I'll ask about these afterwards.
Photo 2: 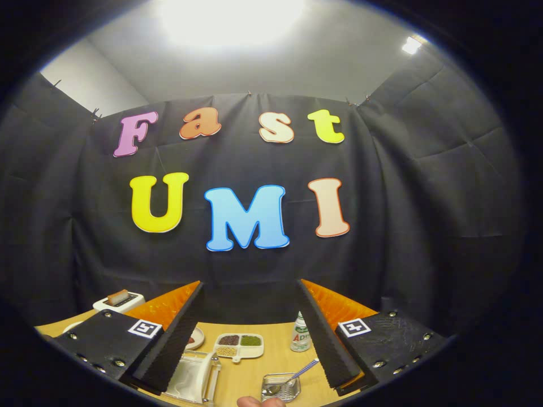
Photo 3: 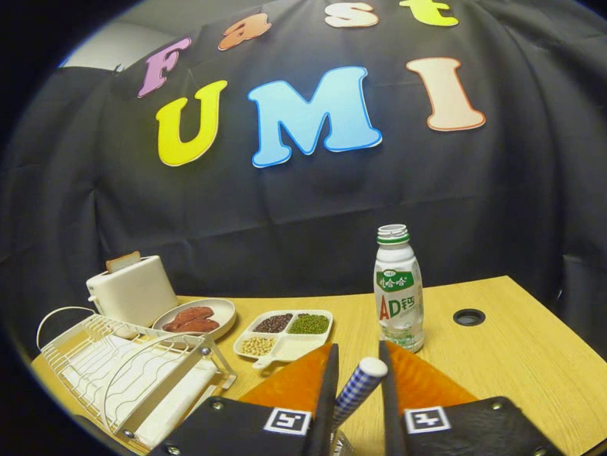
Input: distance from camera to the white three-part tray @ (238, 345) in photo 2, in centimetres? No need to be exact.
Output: 41
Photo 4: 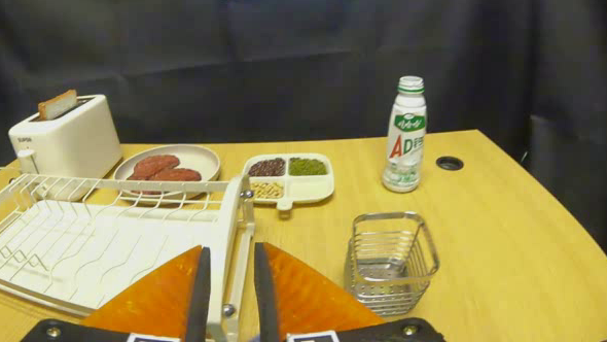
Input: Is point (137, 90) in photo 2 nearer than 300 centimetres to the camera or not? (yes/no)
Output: Yes.
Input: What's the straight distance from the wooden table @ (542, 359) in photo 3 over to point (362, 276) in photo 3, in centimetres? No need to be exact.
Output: 49
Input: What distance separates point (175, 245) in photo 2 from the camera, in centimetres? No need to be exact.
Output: 70
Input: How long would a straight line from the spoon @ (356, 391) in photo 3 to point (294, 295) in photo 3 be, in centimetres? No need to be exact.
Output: 62
